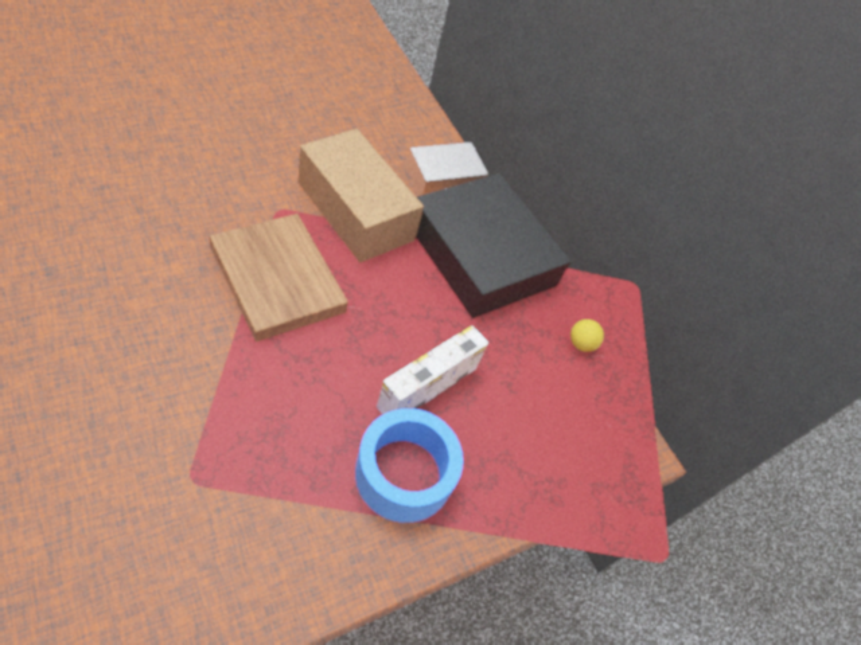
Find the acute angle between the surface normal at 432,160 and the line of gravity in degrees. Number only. 0
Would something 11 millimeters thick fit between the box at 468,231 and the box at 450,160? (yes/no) Yes
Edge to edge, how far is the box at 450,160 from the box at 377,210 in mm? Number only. 54
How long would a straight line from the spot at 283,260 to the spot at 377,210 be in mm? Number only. 129
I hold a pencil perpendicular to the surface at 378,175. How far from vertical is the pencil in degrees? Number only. 0
